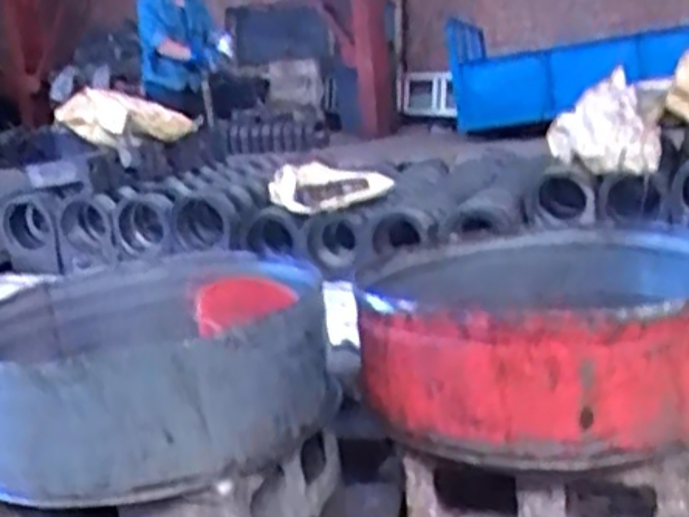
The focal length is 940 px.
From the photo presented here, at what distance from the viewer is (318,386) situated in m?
1.426

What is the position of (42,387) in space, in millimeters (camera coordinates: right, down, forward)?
(-386, 166, 1217)

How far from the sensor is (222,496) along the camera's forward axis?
1229mm

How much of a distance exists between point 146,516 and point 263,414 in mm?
220

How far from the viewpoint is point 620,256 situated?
5.194 feet

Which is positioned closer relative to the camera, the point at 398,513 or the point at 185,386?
the point at 185,386

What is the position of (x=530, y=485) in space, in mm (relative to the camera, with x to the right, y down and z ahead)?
(242, 296, 1216)

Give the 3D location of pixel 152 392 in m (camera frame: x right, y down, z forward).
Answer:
(-0.248, 0.173, 1.224)

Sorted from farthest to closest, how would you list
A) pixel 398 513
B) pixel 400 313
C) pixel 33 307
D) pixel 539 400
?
pixel 33 307, pixel 398 513, pixel 400 313, pixel 539 400

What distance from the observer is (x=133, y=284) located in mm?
1774

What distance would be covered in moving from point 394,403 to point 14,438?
1.630 ft

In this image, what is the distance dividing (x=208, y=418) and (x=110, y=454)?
13.2 centimetres

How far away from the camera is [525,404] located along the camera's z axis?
1153 mm

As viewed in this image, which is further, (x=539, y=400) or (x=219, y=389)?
(x=219, y=389)

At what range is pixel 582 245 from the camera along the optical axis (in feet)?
5.298

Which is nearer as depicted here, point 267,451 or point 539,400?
point 539,400

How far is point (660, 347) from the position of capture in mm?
1107

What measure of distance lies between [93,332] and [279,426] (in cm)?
50.7

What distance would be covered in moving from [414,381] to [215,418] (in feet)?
0.882

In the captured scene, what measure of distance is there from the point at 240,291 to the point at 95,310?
26.2 cm

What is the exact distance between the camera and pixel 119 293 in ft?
5.760

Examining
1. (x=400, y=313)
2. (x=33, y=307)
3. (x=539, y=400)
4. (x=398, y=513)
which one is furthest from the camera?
(x=33, y=307)

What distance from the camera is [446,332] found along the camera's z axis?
119.3 centimetres
